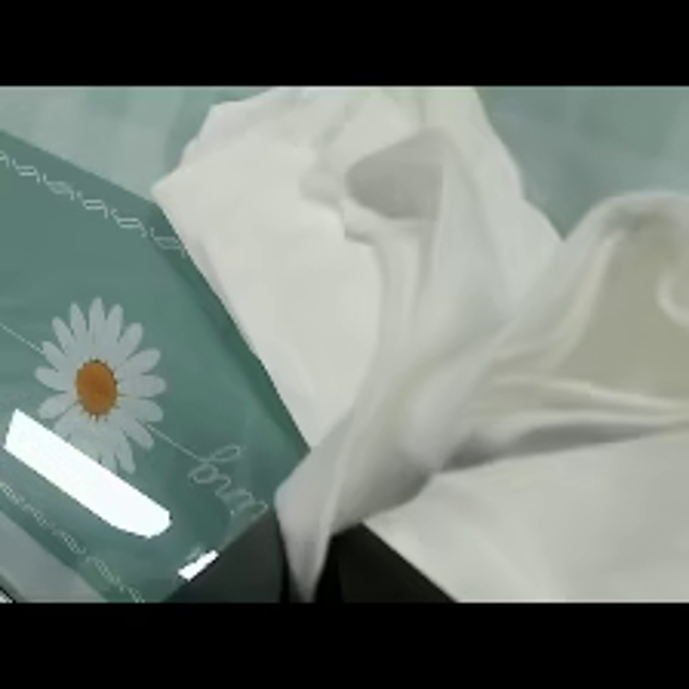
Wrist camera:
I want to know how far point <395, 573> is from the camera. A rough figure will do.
6 in.

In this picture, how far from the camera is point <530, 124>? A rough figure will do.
14 in.

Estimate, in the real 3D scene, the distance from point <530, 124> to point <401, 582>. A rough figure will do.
12 in.

